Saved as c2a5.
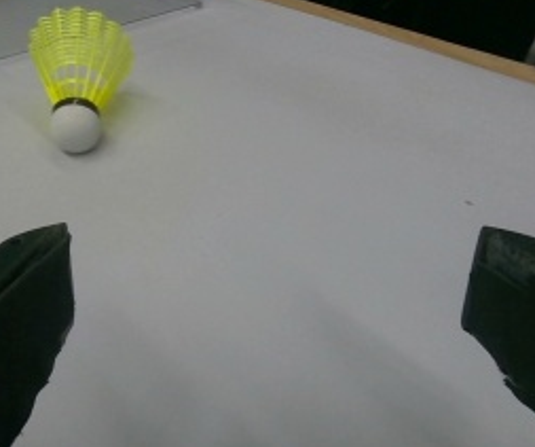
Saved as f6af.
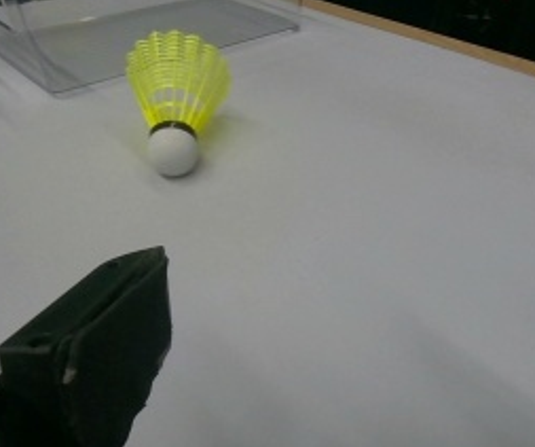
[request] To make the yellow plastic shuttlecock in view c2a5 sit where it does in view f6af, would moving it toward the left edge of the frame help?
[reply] no
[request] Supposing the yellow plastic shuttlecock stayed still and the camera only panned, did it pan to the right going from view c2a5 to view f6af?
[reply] no
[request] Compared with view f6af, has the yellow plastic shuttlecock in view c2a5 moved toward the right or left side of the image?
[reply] left
